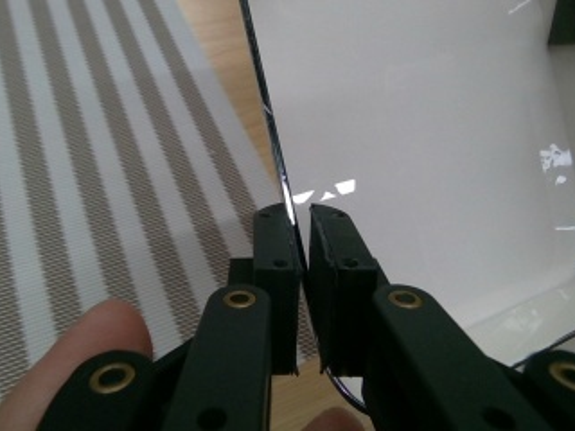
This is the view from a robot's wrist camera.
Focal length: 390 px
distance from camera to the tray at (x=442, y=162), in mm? approximately 154 mm
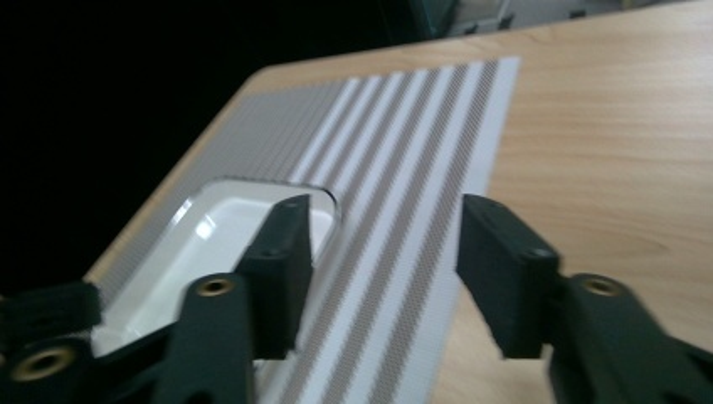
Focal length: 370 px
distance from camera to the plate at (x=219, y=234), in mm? approximately 284 mm
